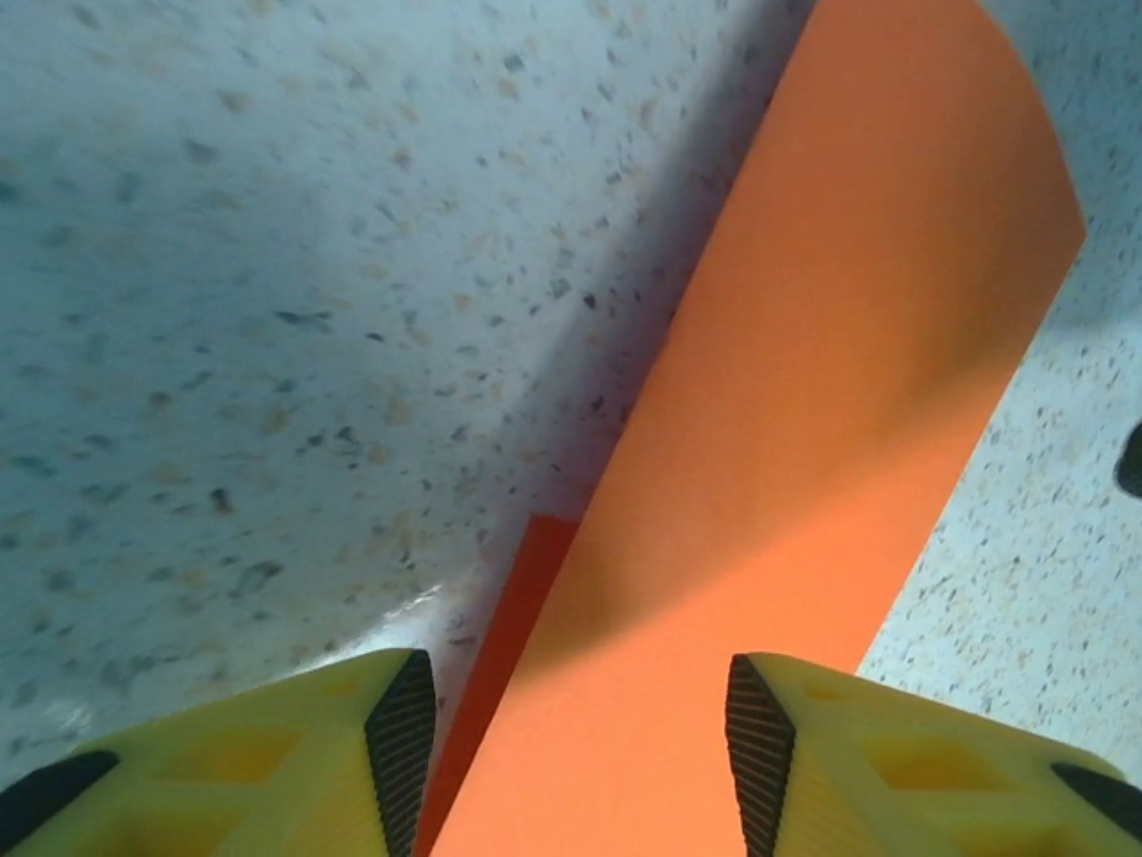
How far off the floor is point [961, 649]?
0 millimetres

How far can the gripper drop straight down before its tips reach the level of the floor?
25 millimetres

